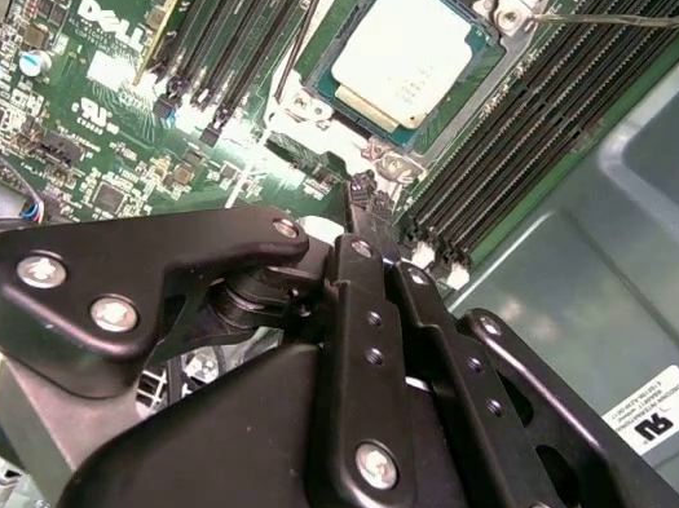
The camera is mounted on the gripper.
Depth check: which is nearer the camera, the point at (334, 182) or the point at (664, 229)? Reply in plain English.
Of the point at (334, 182) and the point at (664, 229), nearest the camera position is the point at (664, 229).
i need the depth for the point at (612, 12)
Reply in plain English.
The depth of the point at (612, 12) is 191 millimetres.
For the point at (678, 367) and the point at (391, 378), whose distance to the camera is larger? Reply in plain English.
Of the point at (678, 367) and the point at (391, 378), the more distant from the viewpoint is the point at (678, 367).
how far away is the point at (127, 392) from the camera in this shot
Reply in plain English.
In this image, the depth of the point at (127, 392) is roughly 72 millimetres.
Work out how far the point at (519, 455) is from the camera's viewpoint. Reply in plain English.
Measured from the camera, the point at (519, 455) is 80 millimetres away.
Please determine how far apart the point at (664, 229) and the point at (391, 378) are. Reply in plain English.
The point at (391, 378) lies at a distance from the point at (664, 229) of about 138 millimetres.
